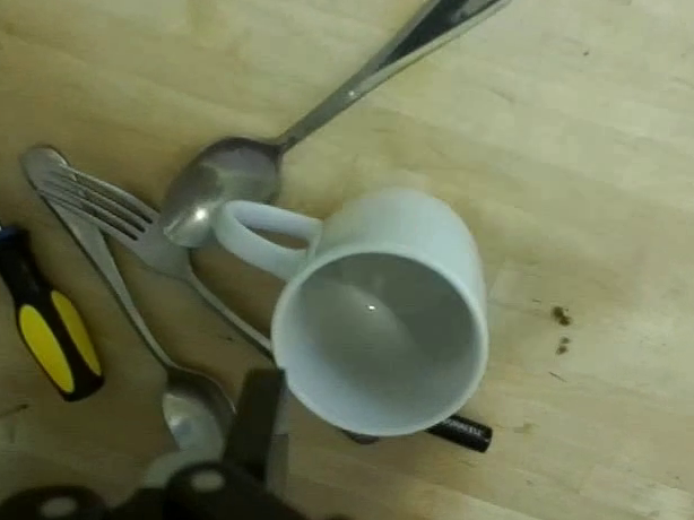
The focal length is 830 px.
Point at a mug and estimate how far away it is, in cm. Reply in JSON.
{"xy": [380, 314], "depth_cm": 37.2}
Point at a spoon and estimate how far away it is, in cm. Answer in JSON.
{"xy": [234, 171], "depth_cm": 37.1}
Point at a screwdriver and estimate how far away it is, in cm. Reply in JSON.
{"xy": [49, 320], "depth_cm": 41.9}
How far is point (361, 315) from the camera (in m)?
0.369
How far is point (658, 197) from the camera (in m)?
0.375
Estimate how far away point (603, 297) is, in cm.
40.0
